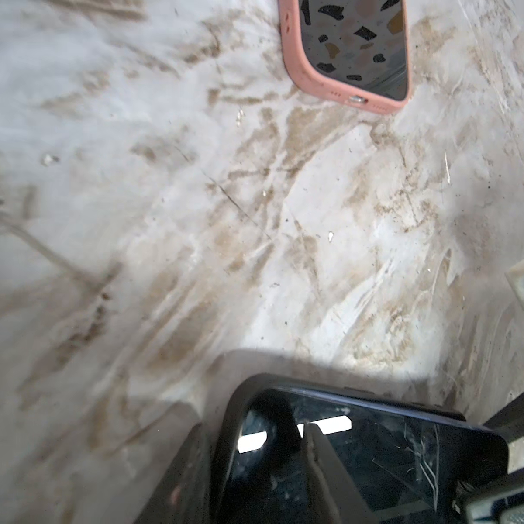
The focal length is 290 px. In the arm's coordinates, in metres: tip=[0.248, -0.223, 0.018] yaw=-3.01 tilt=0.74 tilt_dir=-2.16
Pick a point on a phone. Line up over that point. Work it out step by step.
Phone: at (344, 40)
Going straight down, the gripper lands at: (255, 445)
Offset right in the image ~ 0.046 m
Offset up in the image ~ 0.147 m
Image right, in the arm's axes = (cos(yaw), sin(yaw)) = (cos(-3.01), sin(-3.01)) = (-0.991, -0.131)
Image up, in the arm's axes = (-sin(yaw), cos(yaw)) = (0.131, -0.991)
Move = offset right * image right + offset up * image up = 0.046 * (-0.991, -0.131) + 0.147 * (0.131, -0.991) = (-0.026, -0.152) m
Target = tip + move = (0.248, -0.223) + (-0.026, -0.152) = (0.222, -0.375) m
Length of the move = sqrt((-0.026)**2 + (-0.152)**2) = 0.154 m
Lined up before the move (within 0.02 m)? 0.154 >= 0.02, so no
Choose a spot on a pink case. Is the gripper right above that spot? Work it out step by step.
Pink case: at (321, 86)
Going straight down, the gripper lands at: (255, 445)
Offset right in the image ~ 0.034 m
Offset up in the image ~ 0.127 m
Image right, in the arm's axes = (cos(yaw), sin(yaw)) = (cos(-3.01), sin(-3.01)) = (-0.991, -0.131)
Image up, in the arm's axes = (-sin(yaw), cos(yaw)) = (0.131, -0.991)
Move = offset right * image right + offset up * image up = 0.034 * (-0.991, -0.131) + 0.127 * (0.131, -0.991) = (-0.017, -0.130) m
Target = tip + move = (0.248, -0.223) + (-0.017, -0.130) = (0.231, -0.353) m
Length of the move = sqrt((-0.017)**2 + (-0.130)**2) = 0.131 m
Lined up (within 0.02 m)? 0.131 >= 0.02, so no
